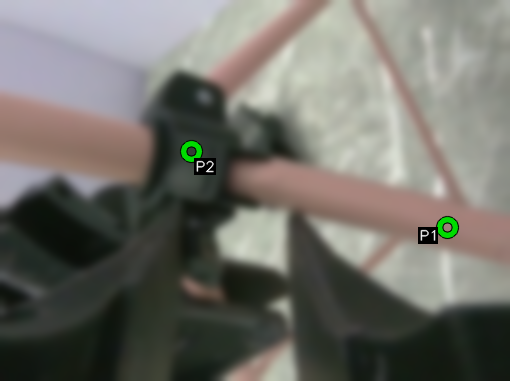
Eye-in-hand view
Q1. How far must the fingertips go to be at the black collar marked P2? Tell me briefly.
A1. That's about 2.6 centimeters.

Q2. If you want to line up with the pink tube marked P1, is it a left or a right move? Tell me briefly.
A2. Right.

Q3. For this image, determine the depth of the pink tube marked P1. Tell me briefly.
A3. The pink tube marked P1 sits about 15.2 centimeters away.

